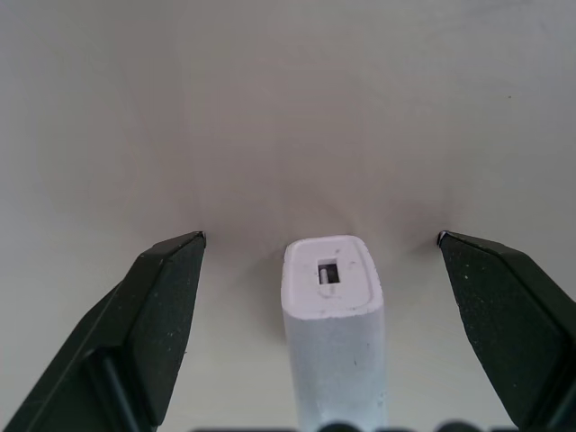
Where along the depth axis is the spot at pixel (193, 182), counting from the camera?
Approx. 9.9 centimeters.
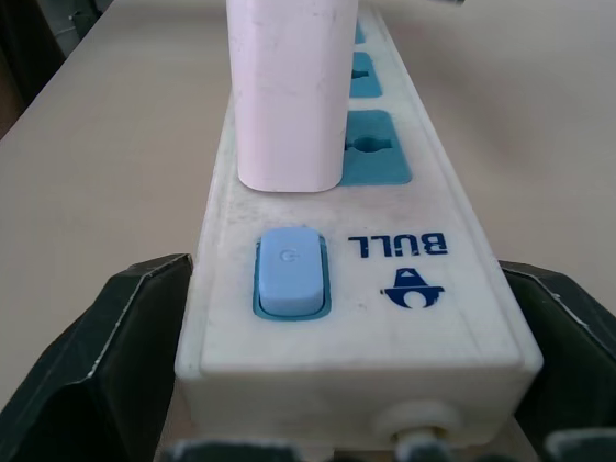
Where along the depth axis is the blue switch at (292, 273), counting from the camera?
Approx. 7.2 centimeters.
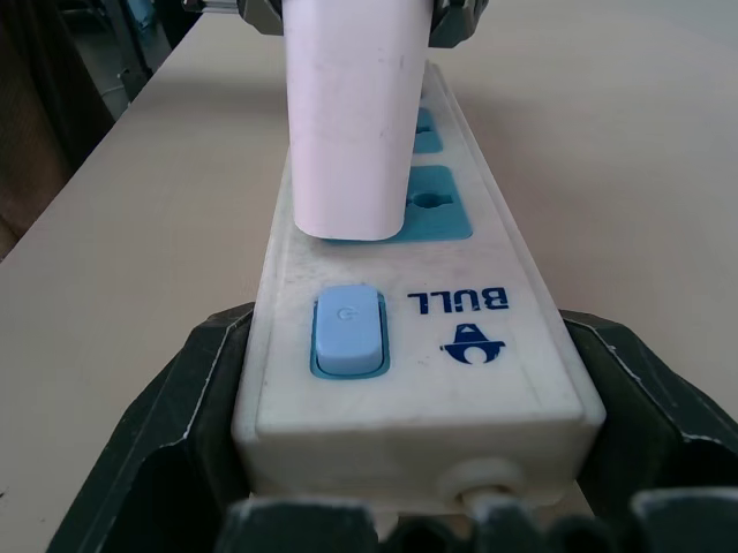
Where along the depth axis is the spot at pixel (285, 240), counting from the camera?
Approx. 9.6 centimeters.
